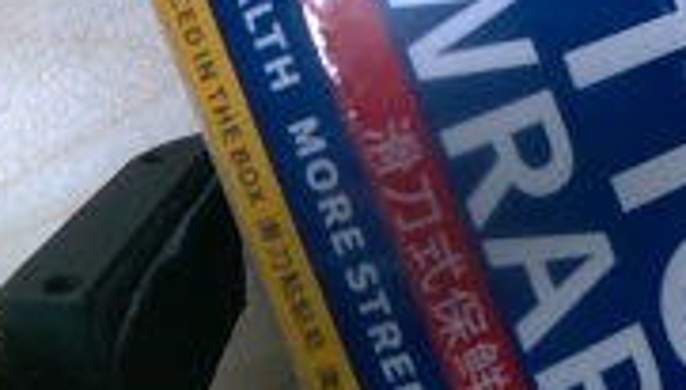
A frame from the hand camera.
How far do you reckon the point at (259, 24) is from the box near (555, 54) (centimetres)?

~2.3 cm

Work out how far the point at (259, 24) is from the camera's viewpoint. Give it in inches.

~2.4 in

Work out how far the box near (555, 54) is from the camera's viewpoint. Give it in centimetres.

~6.3 cm

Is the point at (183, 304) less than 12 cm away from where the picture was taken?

yep

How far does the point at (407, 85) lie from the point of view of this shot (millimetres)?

~61 mm

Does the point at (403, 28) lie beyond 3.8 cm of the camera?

yep

